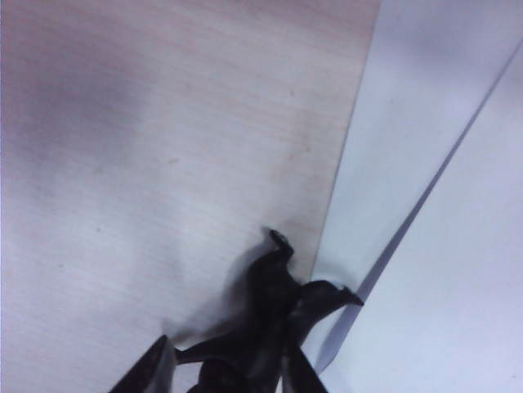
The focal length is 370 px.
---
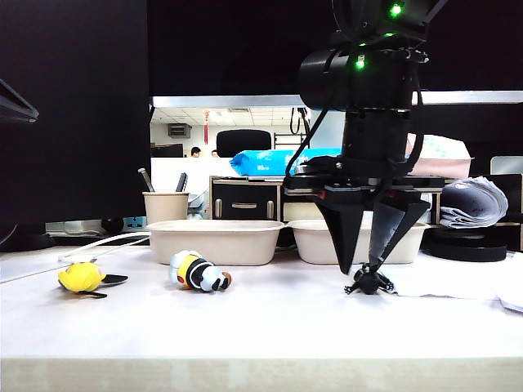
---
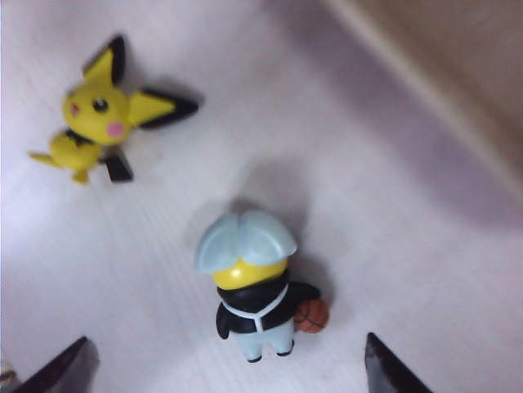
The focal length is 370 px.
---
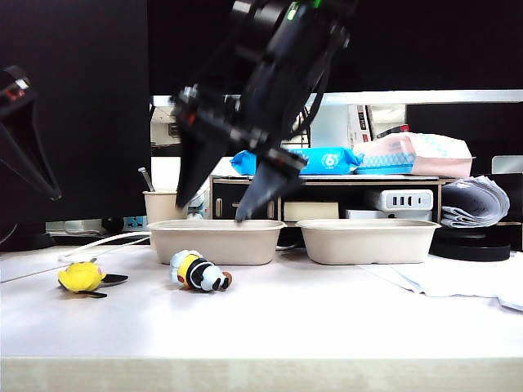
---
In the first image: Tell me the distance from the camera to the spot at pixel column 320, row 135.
10.7 cm.
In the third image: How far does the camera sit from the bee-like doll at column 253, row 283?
14.3 cm.
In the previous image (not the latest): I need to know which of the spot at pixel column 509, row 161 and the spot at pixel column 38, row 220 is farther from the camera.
The spot at pixel column 38, row 220.
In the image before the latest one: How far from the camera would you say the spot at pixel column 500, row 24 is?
15.3 cm.
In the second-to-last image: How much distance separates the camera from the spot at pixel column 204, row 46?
18.7 cm.
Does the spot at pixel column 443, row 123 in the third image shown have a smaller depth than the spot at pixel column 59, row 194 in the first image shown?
Nope.
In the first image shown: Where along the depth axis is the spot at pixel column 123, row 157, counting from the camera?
10.7 cm.
